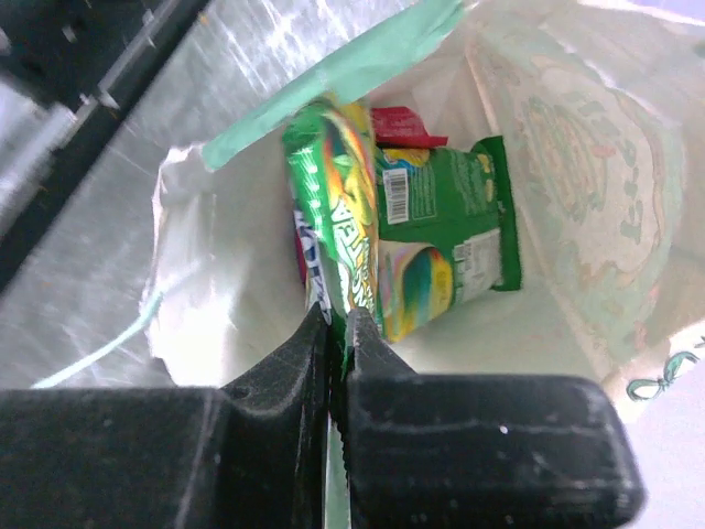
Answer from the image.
Q: Let me know the depth of the spot @ x=405, y=126. Round it.
A: About 35 centimeters.
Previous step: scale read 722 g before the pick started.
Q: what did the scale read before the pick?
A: The scale read 722 g before the pick started.
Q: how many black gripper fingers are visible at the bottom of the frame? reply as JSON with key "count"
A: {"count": 2}
Q: Between the spot at x=127, y=150 and the spot at x=523, y=131, which is further from where the shot was taken?
A: The spot at x=523, y=131.
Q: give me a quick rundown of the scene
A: A black gripper is reaching into an open, whitish container with a green strip along its rim and printed artwork on the side. Inside are shiny green packets with colourful printing, plus a bit of something red behind them. A scuffed grey surface and part of a dark object show at the upper left.
Q: How far from the camera would you say the green packet @ x=336, y=209 is? Round it.
A: About 14 centimeters.
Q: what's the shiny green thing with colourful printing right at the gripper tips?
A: a snack packet
